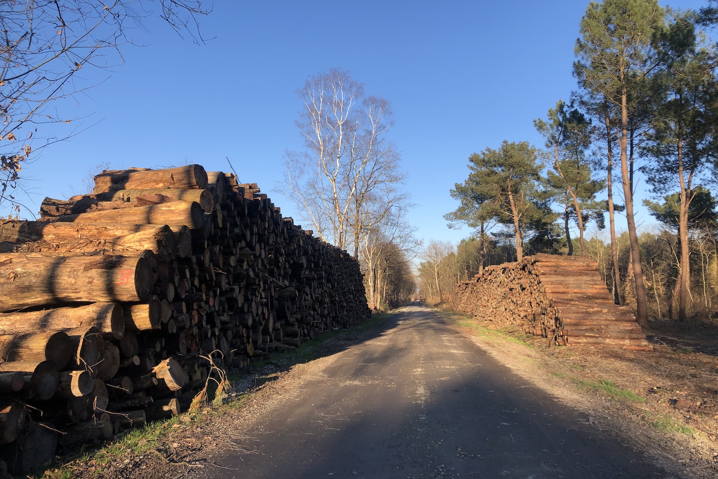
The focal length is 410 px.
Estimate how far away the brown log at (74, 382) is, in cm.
385.0
